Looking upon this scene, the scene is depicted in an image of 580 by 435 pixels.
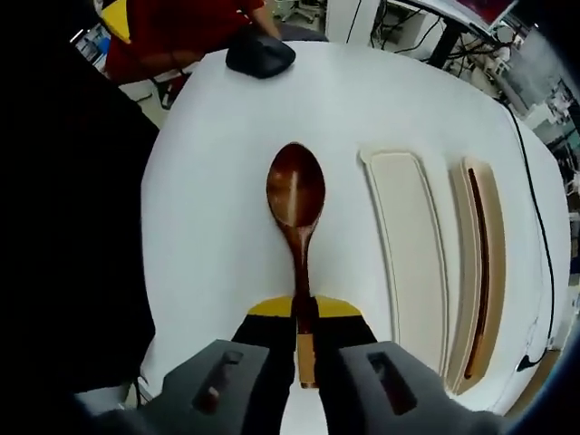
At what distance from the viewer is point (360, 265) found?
126mm

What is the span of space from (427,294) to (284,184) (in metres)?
0.140

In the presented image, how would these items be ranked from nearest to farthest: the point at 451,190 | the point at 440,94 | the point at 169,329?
the point at 169,329 < the point at 451,190 < the point at 440,94

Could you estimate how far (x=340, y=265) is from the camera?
0.127 m

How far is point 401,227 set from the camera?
0.131 m

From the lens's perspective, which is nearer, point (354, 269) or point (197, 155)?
point (354, 269)

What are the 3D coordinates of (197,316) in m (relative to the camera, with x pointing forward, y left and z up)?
(0.119, 0.081, -0.082)

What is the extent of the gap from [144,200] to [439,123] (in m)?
0.324

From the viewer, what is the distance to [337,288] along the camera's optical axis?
12.3 centimetres

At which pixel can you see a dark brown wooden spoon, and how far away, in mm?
(294, 195), 129 mm

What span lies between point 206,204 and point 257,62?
164 millimetres

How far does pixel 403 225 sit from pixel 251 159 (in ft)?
0.428

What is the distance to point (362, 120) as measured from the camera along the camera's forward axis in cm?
15.6

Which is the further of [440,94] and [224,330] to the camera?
[440,94]

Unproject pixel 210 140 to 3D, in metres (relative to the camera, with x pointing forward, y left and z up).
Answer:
(0.155, 0.083, 0.067)

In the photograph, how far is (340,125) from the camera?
154 millimetres

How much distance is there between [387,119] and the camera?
15.6 cm

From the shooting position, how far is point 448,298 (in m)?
0.114
